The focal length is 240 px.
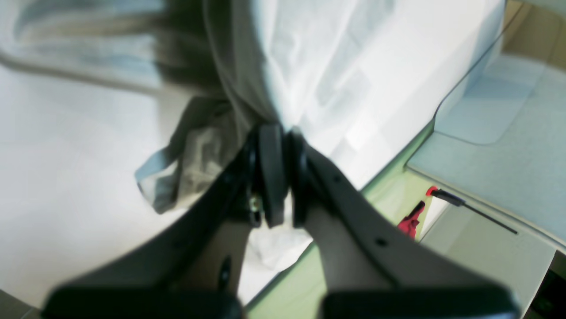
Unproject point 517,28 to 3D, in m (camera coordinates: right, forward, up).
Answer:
(0.554, 0.564, 0.312)

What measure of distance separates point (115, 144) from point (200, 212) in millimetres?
104

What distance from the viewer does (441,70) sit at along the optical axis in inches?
15.37

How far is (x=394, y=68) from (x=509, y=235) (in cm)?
127.7

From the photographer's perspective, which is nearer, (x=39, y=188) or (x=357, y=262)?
(x=357, y=262)

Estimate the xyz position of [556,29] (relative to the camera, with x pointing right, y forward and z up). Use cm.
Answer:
(61.8, 53.2, 29.4)

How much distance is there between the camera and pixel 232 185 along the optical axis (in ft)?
0.271

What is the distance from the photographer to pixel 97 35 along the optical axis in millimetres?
113

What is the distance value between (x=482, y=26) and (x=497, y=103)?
0.511 feet

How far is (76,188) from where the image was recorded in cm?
13.7

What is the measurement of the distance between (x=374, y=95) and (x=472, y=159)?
0.916 ft

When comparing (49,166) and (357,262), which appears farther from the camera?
(49,166)

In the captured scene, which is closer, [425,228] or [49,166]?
[49,166]

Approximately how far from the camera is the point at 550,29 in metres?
0.537

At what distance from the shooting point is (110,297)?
0.038 meters

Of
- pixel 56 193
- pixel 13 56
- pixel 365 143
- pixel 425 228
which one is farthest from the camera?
pixel 425 228

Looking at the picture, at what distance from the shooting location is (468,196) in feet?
1.335

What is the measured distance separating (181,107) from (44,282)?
0.147m

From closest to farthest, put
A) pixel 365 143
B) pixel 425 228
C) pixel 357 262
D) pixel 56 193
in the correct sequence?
1. pixel 357 262
2. pixel 56 193
3. pixel 365 143
4. pixel 425 228

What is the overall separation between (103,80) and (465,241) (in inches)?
57.21

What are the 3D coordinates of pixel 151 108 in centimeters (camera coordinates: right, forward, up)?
(-7.9, 14.4, 3.1)

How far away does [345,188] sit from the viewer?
0.260 ft

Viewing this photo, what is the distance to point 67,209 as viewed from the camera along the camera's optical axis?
140mm
